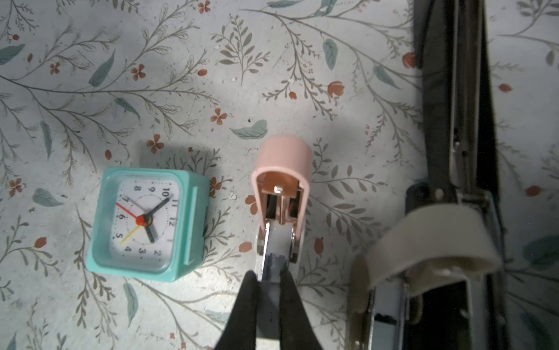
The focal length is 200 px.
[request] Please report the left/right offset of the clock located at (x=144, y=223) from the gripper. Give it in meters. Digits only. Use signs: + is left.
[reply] +0.073
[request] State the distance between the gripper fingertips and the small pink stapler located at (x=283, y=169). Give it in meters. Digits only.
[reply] 0.058
